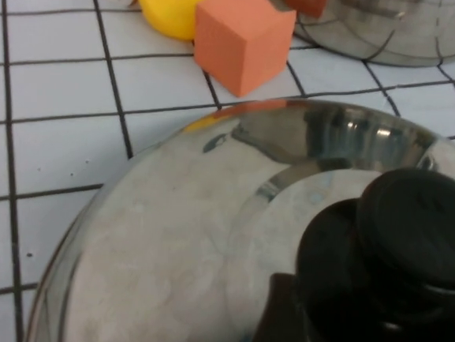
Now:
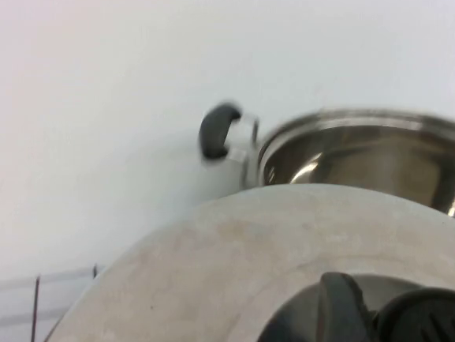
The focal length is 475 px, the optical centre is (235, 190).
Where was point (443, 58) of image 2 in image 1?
out of view
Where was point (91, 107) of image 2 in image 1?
out of view
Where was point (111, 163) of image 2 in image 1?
out of view
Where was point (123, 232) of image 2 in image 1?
out of view
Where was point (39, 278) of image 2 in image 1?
out of view
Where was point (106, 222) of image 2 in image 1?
out of view
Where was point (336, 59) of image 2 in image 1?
out of view
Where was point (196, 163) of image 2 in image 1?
out of view
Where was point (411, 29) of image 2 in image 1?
out of view
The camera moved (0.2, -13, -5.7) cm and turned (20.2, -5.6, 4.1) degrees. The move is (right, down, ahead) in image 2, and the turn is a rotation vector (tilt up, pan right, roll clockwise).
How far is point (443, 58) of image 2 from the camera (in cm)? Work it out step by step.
Match in image 1: out of view, so can't triangulate
Estimated depth: about 46.6 cm
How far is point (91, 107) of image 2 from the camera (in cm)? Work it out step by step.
Match in image 1: out of view, so can't triangulate
Estimated depth: about 39.0 cm
